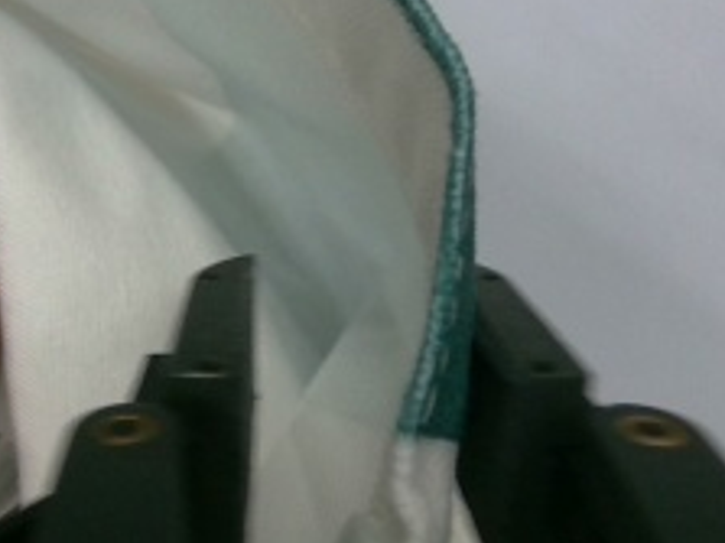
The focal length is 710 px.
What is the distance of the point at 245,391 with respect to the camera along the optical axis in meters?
0.076

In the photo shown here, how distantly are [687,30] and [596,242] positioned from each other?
0.087 m

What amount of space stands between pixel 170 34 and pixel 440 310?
4.98 inches

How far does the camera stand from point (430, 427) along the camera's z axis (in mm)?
85

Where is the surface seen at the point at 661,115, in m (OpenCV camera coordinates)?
(0.090, -0.048, 0.226)

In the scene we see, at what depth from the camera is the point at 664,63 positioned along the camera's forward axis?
0.234 m

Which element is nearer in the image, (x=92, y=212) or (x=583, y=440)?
(x=583, y=440)

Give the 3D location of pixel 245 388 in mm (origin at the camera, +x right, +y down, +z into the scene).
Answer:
(-13, 13, 76)

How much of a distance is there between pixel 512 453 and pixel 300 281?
108mm

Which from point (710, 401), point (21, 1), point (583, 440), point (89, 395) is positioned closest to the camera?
point (583, 440)

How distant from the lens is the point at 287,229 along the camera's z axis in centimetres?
18.4

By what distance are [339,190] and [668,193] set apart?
0.099 m

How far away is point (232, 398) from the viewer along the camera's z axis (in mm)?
74

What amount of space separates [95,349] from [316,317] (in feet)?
0.282

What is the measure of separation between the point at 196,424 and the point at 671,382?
0.157m

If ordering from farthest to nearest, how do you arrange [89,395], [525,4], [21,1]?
[525,4]
[21,1]
[89,395]

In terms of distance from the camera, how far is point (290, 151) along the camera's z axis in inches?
7.45

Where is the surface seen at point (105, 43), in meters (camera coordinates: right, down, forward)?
(-0.065, -0.058, 0.173)

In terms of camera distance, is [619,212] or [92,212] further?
[619,212]

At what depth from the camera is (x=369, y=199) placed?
18.7cm

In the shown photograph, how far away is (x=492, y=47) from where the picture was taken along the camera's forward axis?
0.737 feet

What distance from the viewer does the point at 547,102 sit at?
0.725 feet

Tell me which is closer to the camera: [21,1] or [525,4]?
[21,1]
